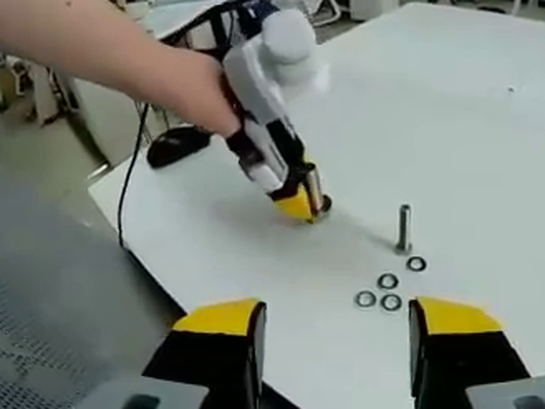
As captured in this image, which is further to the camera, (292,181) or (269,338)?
(292,181)

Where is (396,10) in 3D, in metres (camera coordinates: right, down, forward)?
(0.400, -0.634, 0.971)

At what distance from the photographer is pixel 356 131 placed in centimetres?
49.7

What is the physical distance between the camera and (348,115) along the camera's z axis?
0.536 m

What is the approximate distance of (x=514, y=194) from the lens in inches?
13.13

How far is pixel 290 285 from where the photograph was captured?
33.3 cm

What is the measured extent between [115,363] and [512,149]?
0.544 m

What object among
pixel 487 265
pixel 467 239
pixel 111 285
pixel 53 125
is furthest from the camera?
pixel 53 125

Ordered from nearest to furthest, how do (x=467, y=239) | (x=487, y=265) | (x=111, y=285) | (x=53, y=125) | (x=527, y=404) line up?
1. (x=527, y=404)
2. (x=487, y=265)
3. (x=467, y=239)
4. (x=111, y=285)
5. (x=53, y=125)

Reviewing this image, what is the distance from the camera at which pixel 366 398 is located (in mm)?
236

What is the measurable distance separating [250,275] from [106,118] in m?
1.903

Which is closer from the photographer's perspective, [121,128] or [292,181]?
[292,181]

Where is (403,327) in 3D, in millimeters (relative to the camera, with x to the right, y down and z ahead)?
(106, 108, 271)

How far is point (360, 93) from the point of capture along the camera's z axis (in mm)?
580

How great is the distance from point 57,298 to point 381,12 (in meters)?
3.840

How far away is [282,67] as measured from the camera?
0.233 metres

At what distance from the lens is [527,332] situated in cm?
22.5

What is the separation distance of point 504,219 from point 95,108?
6.756 ft

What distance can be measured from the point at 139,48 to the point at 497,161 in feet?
1.386

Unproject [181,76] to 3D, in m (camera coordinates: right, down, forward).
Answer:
(-0.073, -0.096, 0.252)

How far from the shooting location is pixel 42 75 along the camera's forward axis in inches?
109.39

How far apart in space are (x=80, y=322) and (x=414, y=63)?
737mm

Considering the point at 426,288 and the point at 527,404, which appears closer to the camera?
the point at 527,404
